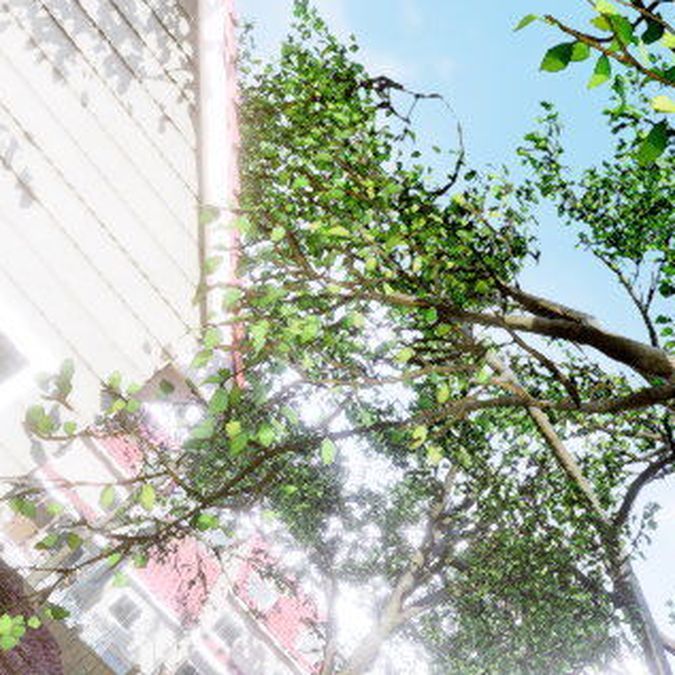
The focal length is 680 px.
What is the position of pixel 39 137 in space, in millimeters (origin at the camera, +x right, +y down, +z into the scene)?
(-2331, -1673, 5889)

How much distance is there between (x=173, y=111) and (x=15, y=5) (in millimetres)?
1416

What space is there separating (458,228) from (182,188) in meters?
3.93

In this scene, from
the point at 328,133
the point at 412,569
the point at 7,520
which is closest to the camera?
the point at 328,133

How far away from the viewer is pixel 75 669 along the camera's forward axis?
71.5ft

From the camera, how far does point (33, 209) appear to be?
588 cm

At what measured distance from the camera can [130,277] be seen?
241 inches

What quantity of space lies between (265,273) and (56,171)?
9.24 feet

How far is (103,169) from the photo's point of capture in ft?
19.8

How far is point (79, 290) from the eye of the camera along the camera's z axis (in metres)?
5.97

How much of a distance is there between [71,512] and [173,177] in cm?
3849

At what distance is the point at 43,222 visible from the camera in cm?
590

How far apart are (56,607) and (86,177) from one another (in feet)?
10.7

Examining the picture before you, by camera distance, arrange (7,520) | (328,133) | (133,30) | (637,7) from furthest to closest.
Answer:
(7,520), (328,133), (133,30), (637,7)

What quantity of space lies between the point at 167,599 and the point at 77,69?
43413 millimetres

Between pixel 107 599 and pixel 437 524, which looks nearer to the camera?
pixel 437 524

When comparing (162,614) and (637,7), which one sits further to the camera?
(162,614)

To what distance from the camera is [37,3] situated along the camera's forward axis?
5925 millimetres

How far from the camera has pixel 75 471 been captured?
43389 millimetres

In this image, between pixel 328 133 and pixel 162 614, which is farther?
pixel 162 614

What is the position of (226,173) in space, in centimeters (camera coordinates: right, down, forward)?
(-93, -148, 614)

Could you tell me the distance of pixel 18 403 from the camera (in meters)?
5.81

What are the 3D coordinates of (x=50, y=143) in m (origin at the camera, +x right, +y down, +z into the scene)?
(-2.26, -1.63, 5.92)
